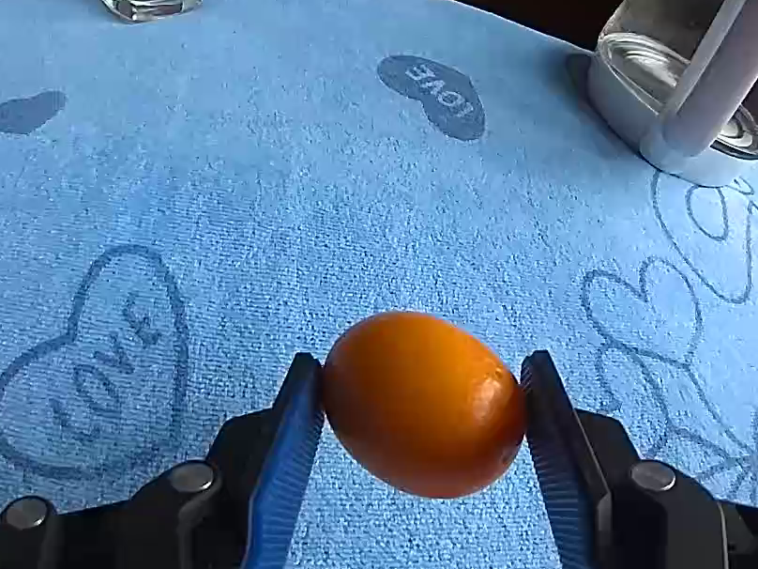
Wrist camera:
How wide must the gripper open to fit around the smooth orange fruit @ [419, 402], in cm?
That'd be about 4.2 cm.

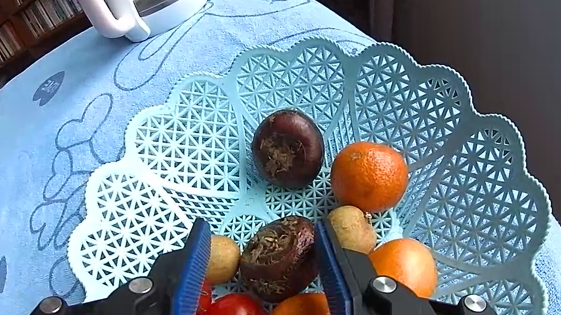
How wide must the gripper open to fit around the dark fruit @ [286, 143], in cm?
That'd be about 3.9 cm.

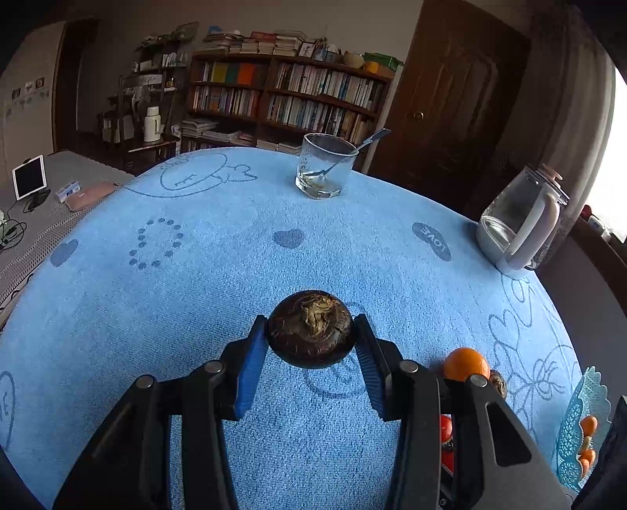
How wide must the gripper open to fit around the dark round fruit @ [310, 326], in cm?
That'd be about 4.1 cm.

